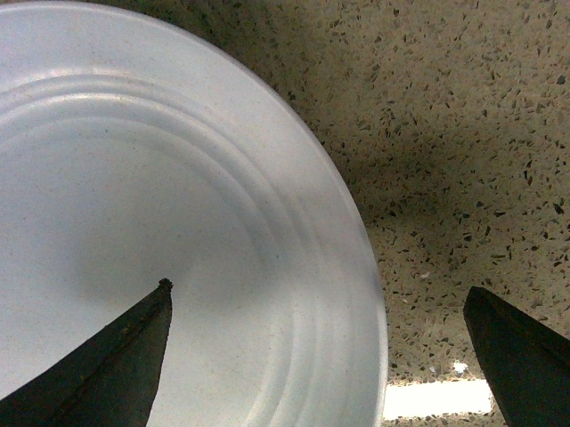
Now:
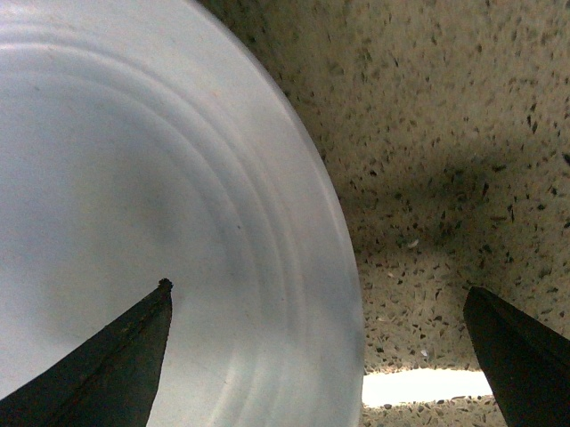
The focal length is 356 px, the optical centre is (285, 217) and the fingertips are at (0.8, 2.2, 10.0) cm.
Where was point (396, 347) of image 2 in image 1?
[408, 363]
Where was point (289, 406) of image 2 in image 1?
[318, 409]
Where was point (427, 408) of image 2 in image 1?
[433, 418]
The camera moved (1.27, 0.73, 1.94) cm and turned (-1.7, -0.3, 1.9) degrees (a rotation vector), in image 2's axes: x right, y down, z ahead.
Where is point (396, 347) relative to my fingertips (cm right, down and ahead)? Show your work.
In image 1: (408, 363)
Lens distortion: small
With the camera's turn undone = (408, 363) rotated by (1.7, 0.3, -1.9) degrees = (413, 347)
Shift in x = 413 - 396 = 17 px
Pixels from centre = 413 - 285 = 128 px
Depth = (focal length × move right - pixels from centre × move ahead) / shift = (356 × 1.27 - 128 × 1.94) / 17 = (452.12 - 248.32) / 17 = 203.8 / 17 = 12.0 cm
Right of the camera = (x - centre x) × depth / focal length = (396 - 285) × 12.0 / 356 = 3.7 cm
Down from the camera = (y - centre y) × depth / focal length = (347 - 217) × 12.0 / 356 = 4.4 cm
From the fingertips = (right, down, depth) - fingertips = (3.7, 4.4, 12.0) - (0.8, 2.2, 10.0) = (2.9, 2.2, 2.0) cm
Between the fingers? no
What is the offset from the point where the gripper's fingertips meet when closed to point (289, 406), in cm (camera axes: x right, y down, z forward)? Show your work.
In image 1: (318, 409)
Lens distortion: small
With the camera's turn undone = (318, 409) rotated by (1.7, 0.3, -1.9) degrees = (325, 394)
Shift in x = 325 - 289 = 36 px
Pixels from centre = 325 - 285 = 40 px
Depth = (focal length × move right - pixels from centre × move ahead) / shift = (356 × 1.27 - 40 × 1.94) / 36 = (452.12 - 77.6) / 36 = 374.52 / 36 = 10.4 cm
Right of the camera = (x - centre x) × depth / focal length = (289 - 285) × 10.4 / 356 = 0.1 cm
Down from the camera = (y - centre y) × depth / focal length = (406 - 217) × 10.4 / 356 = 5.5 cm
From the fingertips = (right, down, depth) - fingertips = (0.1, 5.5, 10.4) - (0.8, 2.2, 10.0) = (-0.7, 3.3, 0.4) cm
Between the fingers? no
